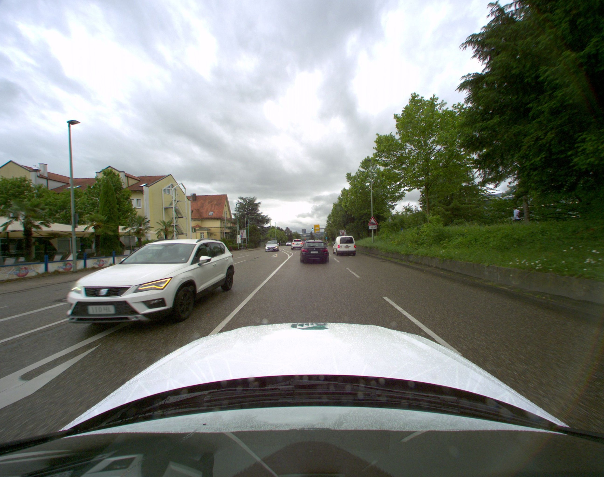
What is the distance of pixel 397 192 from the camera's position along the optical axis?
2458 centimetres

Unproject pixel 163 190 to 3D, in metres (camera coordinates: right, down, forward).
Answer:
(-25.30, -8.05, 39.89)

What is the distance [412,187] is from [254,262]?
12267 millimetres

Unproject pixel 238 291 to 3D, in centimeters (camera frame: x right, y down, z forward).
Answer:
(-200, 160, 672)

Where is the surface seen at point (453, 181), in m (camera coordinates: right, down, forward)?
(10.52, -3.89, 16.10)

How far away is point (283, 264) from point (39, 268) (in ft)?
41.3

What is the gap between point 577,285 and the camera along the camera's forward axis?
484 centimetres

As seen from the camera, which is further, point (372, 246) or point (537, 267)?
point (372, 246)

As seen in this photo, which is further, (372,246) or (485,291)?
(372,246)

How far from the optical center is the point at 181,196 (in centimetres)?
4626

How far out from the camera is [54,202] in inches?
1097

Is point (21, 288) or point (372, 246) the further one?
point (372, 246)

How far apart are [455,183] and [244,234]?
36456 mm

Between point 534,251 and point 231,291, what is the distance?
9.00 m

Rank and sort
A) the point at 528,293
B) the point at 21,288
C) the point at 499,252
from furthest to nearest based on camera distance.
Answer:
1. the point at 21,288
2. the point at 499,252
3. the point at 528,293

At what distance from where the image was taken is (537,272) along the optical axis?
18.7 feet

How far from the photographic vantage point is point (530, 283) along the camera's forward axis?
589 cm

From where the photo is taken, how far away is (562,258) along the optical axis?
5.45m

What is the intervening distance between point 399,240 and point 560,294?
1102cm

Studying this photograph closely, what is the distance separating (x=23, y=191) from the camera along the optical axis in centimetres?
3018

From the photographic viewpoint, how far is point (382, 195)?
26.9 m

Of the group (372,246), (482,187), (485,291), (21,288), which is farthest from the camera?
(372,246)

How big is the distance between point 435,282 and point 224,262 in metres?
6.91
